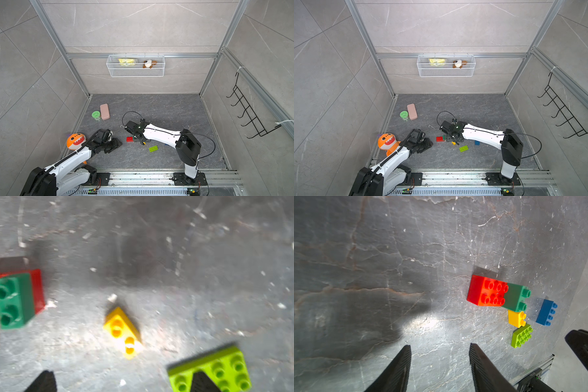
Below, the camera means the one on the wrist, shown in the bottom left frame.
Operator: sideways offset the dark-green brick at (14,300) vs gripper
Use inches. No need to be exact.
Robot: 3 in to the left or so.
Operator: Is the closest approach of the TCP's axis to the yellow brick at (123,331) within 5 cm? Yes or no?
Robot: yes
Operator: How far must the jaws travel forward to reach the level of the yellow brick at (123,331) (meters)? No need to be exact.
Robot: The yellow brick at (123,331) is 0.05 m ahead.
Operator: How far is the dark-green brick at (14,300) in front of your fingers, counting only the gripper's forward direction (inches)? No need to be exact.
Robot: About 2 in along the axis.
